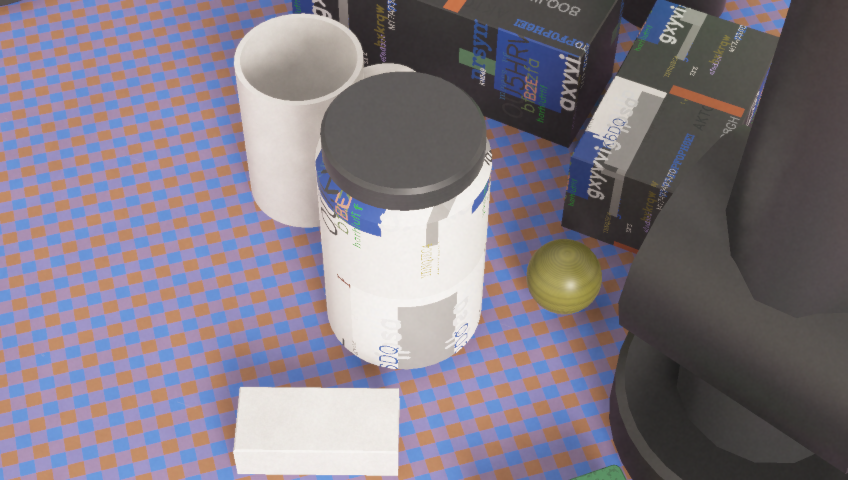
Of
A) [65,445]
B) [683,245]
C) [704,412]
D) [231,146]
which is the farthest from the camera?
[231,146]

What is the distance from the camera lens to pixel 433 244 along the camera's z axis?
0.636 m

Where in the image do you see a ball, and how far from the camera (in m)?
(564, 276), 0.715 m

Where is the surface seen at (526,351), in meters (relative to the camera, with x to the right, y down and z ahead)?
(0.054, 0.058, 0.729)

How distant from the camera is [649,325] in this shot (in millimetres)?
608

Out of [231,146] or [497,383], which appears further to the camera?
[231,146]

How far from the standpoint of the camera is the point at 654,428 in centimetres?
66.2

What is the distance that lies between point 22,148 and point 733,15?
447 mm

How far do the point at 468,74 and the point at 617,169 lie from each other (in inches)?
4.98

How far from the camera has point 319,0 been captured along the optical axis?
2.705 feet

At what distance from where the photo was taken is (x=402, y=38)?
81.4cm

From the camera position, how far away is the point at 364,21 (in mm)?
819

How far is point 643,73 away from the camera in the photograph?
2.526 feet

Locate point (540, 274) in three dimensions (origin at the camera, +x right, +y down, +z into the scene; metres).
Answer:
(0.060, 0.018, 0.720)

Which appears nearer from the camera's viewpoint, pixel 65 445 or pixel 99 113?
pixel 65 445

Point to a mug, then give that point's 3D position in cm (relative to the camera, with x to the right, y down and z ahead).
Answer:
(293, 127), at (-6.7, -5.8, 71.3)

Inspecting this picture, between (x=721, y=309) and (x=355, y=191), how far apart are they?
0.166m

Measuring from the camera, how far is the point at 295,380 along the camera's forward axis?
71.7 cm

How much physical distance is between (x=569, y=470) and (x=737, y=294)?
15.6cm
